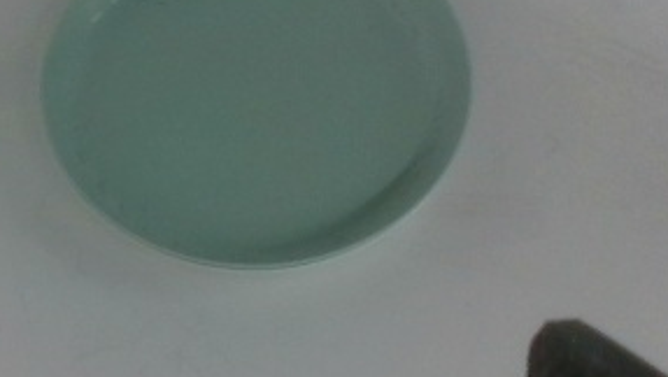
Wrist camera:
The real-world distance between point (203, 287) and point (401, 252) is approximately 0.084 m.
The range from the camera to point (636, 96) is 0.493 m.
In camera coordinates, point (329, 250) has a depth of 0.423 m.
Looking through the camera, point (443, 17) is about 0.494 m away.
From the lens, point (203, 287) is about 0.434 m away.
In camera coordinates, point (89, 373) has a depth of 0.412 m.
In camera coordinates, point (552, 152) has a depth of 0.476 m.
